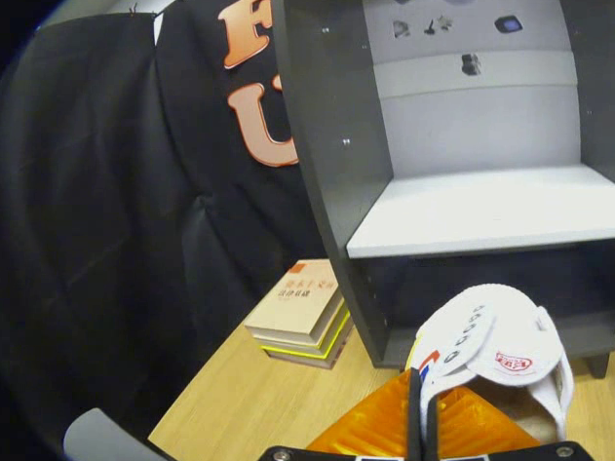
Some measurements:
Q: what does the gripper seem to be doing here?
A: it seems to be picking up or moving a white cap near the shelf.
Q: How far back from the lens is the desk @ (x=249, y=403)?
A: 51.3 centimetres.
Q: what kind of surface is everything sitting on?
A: it's a light wood-look tabletop with dark cloth hanging behind it.
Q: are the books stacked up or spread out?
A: they're stacked in a pile, lying flat.
Q: Taking depth into account, what's the distance between the desk @ (x=249, y=403) and point (x=445, y=4)?
A: 86.8 centimetres.
